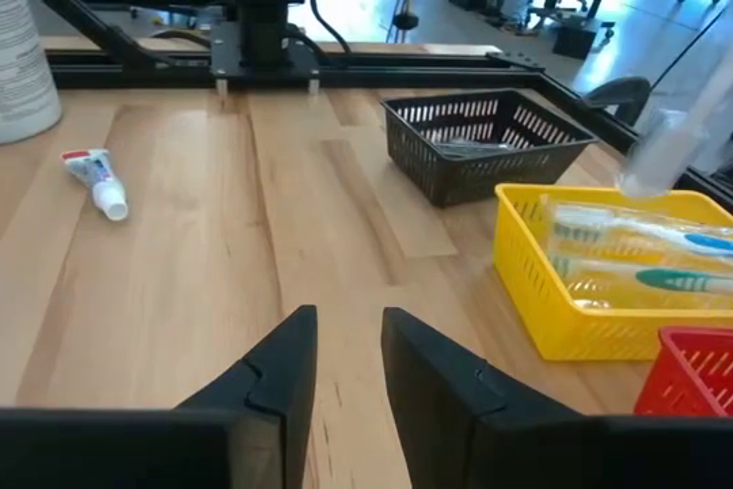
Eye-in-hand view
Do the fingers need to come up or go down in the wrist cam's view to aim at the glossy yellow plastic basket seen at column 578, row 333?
down
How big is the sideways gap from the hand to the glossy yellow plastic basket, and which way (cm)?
12.4 to the right
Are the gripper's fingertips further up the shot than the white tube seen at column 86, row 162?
no
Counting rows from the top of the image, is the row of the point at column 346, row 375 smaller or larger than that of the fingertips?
larger
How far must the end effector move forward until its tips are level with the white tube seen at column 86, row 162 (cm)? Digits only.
25.0
